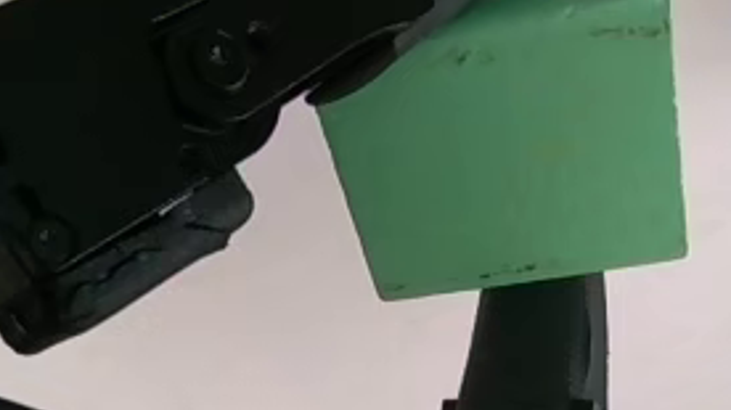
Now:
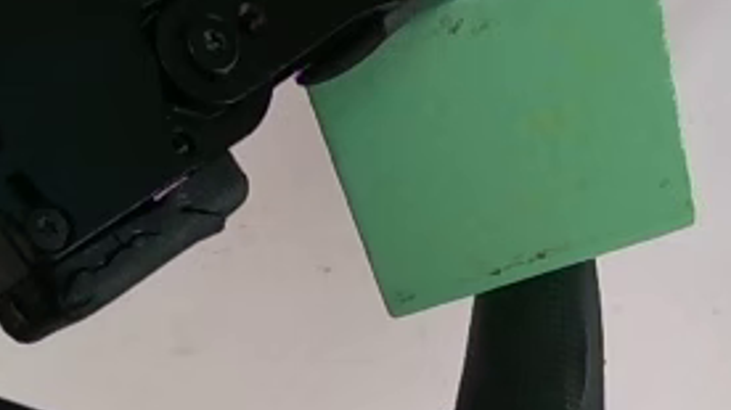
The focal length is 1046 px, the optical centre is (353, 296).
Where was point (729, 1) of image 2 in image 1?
out of view
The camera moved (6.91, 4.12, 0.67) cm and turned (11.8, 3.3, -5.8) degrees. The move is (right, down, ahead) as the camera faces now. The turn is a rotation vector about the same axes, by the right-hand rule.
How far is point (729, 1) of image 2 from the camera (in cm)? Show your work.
Same point in image 1: out of view, so can't triangulate
Depth: about 32.5 cm
